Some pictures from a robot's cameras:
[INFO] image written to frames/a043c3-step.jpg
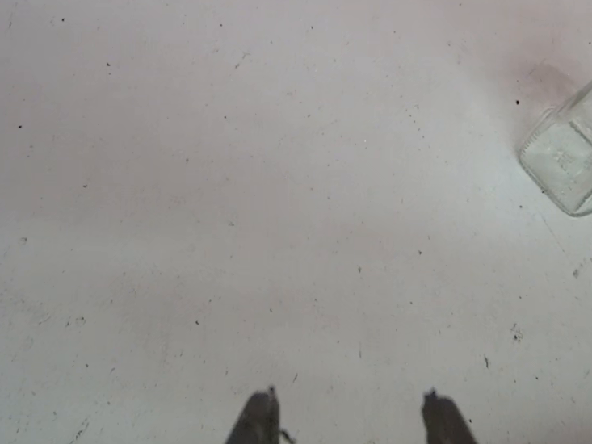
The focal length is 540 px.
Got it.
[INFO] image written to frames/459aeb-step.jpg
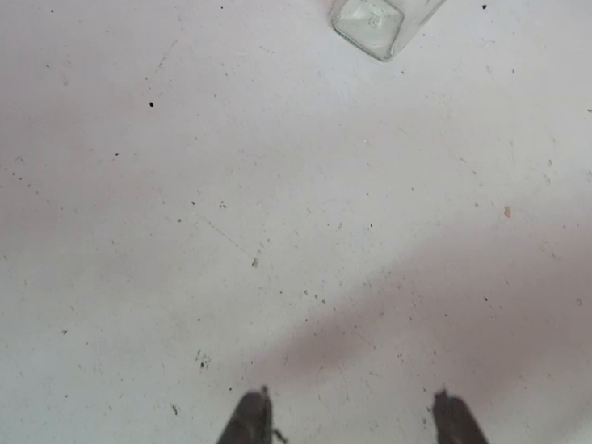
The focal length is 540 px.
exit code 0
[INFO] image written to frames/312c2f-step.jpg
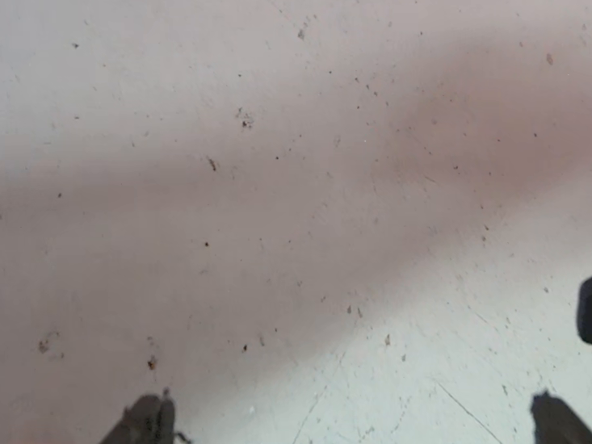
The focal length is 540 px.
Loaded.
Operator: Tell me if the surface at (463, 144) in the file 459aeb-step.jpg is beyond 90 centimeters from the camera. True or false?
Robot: false
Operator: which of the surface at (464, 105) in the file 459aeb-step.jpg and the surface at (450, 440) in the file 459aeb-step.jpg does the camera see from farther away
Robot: The surface at (464, 105) in the file 459aeb-step.jpg, I'd say.
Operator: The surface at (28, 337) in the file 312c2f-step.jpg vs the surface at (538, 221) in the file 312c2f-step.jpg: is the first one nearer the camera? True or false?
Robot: true
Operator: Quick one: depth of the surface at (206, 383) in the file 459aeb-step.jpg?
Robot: Estimated at 28.9 centimeters.
